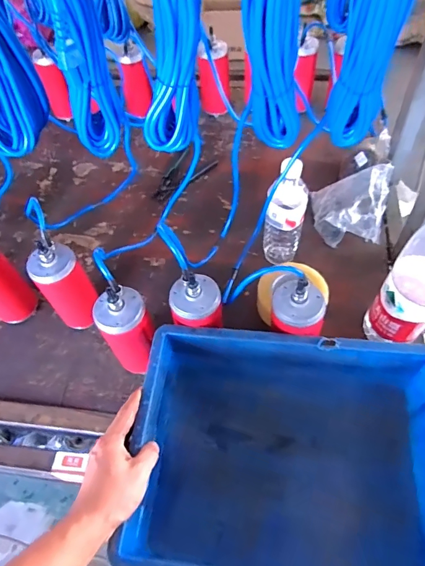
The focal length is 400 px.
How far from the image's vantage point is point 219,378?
0.605 metres

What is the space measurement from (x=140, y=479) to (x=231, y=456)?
16.5 cm

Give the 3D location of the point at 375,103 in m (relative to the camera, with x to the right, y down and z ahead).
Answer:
(0.200, -0.219, 0.485)

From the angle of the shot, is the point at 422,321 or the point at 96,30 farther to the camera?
the point at 422,321

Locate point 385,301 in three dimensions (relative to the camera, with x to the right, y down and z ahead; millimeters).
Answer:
(264, 29, 604)

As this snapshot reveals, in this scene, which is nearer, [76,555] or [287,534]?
[76,555]

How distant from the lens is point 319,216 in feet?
2.703

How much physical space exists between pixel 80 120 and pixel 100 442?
0.422 m

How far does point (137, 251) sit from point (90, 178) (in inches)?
11.18

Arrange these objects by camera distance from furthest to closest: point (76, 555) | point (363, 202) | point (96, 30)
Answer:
1. point (363, 202)
2. point (96, 30)
3. point (76, 555)

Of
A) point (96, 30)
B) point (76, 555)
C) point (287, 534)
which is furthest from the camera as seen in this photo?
point (287, 534)

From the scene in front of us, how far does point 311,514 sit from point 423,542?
14.3 centimetres

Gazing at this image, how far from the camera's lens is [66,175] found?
98.3 centimetres

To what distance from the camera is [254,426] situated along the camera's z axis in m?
0.581

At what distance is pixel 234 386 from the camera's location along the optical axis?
60.1cm

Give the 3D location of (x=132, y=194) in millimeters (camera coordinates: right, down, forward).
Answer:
(-190, -209, 937)

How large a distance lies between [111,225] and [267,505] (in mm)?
645

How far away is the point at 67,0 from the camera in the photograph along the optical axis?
40.6 centimetres

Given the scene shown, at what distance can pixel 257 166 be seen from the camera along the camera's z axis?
0.952 meters

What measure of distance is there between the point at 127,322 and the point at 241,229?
40.7 cm

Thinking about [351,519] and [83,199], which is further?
[83,199]

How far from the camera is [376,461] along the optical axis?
21.97 inches

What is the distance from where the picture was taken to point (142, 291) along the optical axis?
0.818 meters
